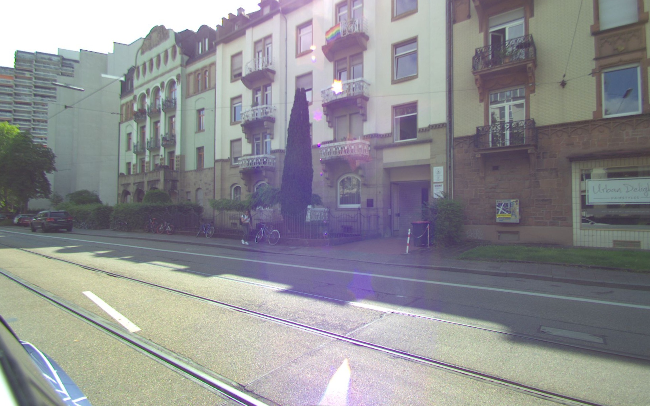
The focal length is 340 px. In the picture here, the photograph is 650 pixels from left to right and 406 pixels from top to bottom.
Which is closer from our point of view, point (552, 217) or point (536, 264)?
point (536, 264)

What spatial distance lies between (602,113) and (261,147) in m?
19.5

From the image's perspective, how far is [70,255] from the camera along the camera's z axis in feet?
39.2

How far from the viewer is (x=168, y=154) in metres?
33.7

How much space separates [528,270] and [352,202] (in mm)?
12443

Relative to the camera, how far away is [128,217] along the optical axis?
25635mm

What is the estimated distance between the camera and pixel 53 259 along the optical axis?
10904 millimetres

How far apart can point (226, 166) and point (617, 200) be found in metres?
24.8

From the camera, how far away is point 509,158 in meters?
15.4

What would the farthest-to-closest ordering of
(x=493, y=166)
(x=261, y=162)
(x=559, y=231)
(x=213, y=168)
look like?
(x=213, y=168), (x=261, y=162), (x=493, y=166), (x=559, y=231)

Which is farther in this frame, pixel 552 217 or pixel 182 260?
pixel 552 217

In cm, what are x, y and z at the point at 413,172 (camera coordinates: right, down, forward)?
(522, -162, 1889)

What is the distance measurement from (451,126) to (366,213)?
20.8 ft

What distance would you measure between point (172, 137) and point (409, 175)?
23873 mm

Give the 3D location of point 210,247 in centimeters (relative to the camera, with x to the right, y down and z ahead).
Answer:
(-510, 206, 1574)

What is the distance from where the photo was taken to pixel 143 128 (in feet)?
124

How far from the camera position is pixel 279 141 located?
24218 millimetres

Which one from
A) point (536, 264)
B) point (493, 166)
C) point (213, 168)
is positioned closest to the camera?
point (536, 264)

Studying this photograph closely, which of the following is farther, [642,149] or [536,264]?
[642,149]

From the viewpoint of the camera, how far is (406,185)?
21.6 meters

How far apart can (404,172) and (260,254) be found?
10.0 m

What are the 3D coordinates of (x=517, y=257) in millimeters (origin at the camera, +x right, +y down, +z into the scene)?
(5963, 1644, 10215)

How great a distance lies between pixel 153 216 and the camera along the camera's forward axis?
81.1 ft
